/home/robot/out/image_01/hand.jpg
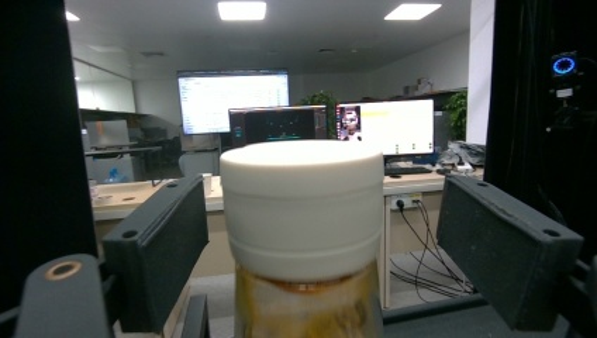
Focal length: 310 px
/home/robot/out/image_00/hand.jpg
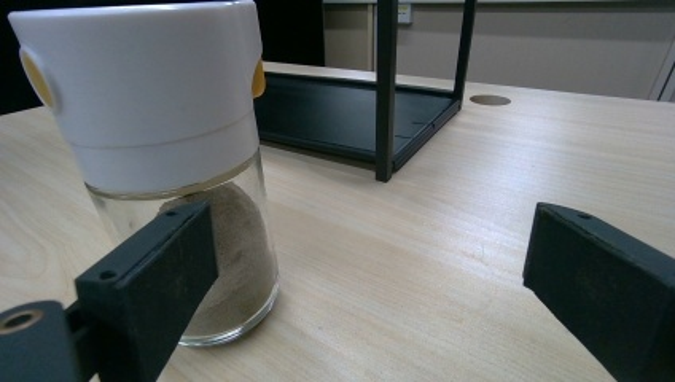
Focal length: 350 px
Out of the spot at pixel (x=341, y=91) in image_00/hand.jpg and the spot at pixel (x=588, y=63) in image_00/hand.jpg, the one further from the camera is the spot at pixel (x=588, y=63) in image_00/hand.jpg.
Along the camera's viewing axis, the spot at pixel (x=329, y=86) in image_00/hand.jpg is 0.5 m out.
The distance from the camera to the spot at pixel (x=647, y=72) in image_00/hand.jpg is 1.1 m.
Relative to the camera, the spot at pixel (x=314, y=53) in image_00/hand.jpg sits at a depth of 1.8 m.
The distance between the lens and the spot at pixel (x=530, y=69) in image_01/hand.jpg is 1.0 m.
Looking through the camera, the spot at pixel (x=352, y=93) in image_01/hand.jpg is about 6.3 m away.
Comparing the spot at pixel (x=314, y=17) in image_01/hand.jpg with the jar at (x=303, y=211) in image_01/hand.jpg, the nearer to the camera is the jar at (x=303, y=211) in image_01/hand.jpg.
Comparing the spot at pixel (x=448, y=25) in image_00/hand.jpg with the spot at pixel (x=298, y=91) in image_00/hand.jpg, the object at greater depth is the spot at pixel (x=448, y=25) in image_00/hand.jpg.
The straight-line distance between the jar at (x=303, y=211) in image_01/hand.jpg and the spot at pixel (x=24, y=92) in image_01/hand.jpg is 1.2 m.
